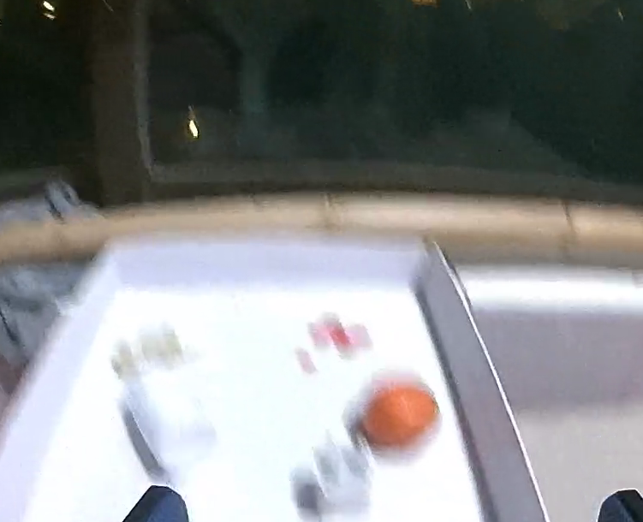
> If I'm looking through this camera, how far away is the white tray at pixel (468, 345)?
The depth of the white tray at pixel (468, 345) is 31.0cm.
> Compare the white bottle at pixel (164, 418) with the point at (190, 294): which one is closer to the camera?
Comparing how far the white bottle at pixel (164, 418) and the point at (190, 294) are from the camera, the nearer is the white bottle at pixel (164, 418).
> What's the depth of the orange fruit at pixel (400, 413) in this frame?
The distance between the lens and the orange fruit at pixel (400, 413) is 25.6cm.
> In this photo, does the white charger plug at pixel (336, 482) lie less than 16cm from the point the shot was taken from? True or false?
False
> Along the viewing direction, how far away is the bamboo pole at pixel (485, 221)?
The estimated depth of the bamboo pole at pixel (485, 221) from the camera is 42.3cm.
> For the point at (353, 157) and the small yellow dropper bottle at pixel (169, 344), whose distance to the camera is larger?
From the camera's viewpoint, the farther of the point at (353, 157) and the small yellow dropper bottle at pixel (169, 344) is the point at (353, 157).
